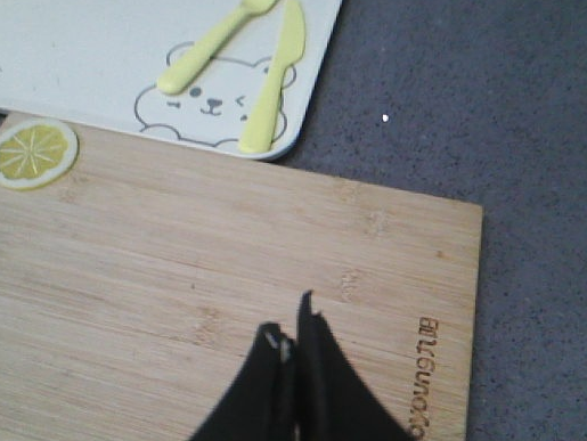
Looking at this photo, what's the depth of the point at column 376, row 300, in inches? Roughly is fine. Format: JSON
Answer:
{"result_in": 13}
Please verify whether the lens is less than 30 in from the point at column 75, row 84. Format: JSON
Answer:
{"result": true}
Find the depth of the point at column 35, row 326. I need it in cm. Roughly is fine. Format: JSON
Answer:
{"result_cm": 31}
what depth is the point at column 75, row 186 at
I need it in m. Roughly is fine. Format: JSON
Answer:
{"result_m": 0.36}
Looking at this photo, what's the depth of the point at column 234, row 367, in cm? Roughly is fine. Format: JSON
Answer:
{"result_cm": 30}
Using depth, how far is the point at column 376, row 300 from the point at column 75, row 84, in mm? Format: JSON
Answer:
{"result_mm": 281}
